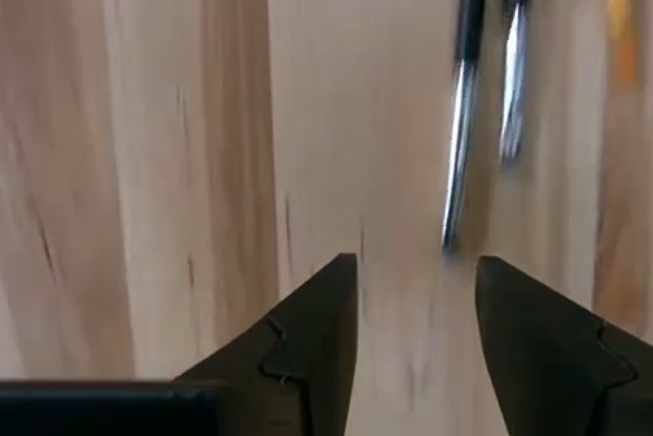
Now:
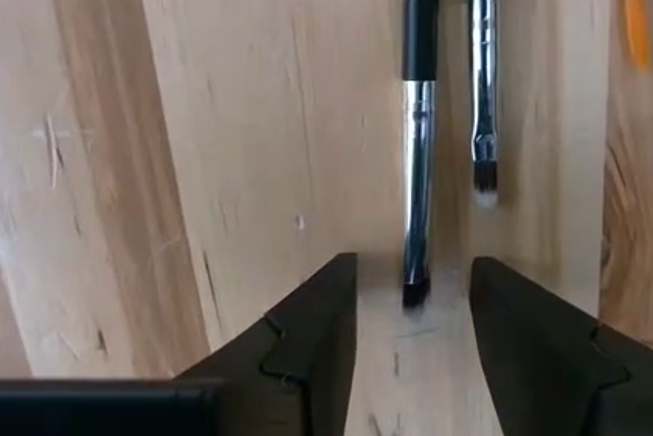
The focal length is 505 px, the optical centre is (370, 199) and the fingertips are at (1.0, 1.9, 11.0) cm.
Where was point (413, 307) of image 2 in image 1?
[451, 256]
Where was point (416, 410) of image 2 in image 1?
[444, 353]
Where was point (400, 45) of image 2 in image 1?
[455, 35]
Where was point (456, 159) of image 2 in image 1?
[489, 139]
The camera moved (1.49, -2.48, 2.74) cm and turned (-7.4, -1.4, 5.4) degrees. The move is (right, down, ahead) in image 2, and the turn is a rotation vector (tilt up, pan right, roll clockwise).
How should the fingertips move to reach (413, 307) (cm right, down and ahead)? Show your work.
In image 1: (451, 256)
Lens distortion: small
Without the rotation = (451, 256) rotated by (7.4, 1.4, -5.4) degrees = (465, 182)
Parallax in y = 182 - 307 = -125 px
Pixels from centre = 182 - 199 = -17 px
Depth = (focal length * move down - pixels from centre * move ahead) / parallax = (505 * (-2.48) - (-17) * 2.74) / (-125) = (-1252.4 - (-46.58)) / (-125) = -1205.82 / (-125) = 9.6 cm
Right of the camera = (x - centre x) * depth / focal length = (413 - 370) * 9.6 / 505 = 0.8 cm
Down from the camera = (y - centre y) * depth / focal length = (307 - 199) * 9.6 / 505 = 2.1 cm
From the fingertips = (right, down, depth) - fingertips = (0.8, 2.1, 9.6) - (1.0, 1.9, 11.0) = (-0.2, 0.2, -1.4) cm
Between the fingers? yes
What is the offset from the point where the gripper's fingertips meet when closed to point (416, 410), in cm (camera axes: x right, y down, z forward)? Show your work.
In image 1: (444, 353)
Lens distortion: small
Without the rotation = (444, 353) rotated by (7.4, 1.4, -5.4) degrees = (465, 277)
Parallax in y = 277 - 410 = -133 px
Pixels from centre = 277 - 199 = 78 px
Depth = (focal length * move down - pixels from centre * move ahead) / parallax = (505 * (-2.48) - 78 * 2.74) / (-133) = (-1252.4 - 213.72) / (-133) = -1466.12 / (-133) = 11.0 cm
Right of the camera = (x - centre x) * depth / focal length = (416 - 370) * 11.0 / 505 = 1.0 cm
Down from the camera = (y - centre y) * depth / focal length = (410 - 199) * 11.0 / 505 = 4.6 cm
From the fingertips = (right, down, depth) - fingertips = (1.0, 4.6, 11.0) - (1.0, 1.9, 11.0) = (0.0, 2.7, 0.0) cm
Between the fingers? no
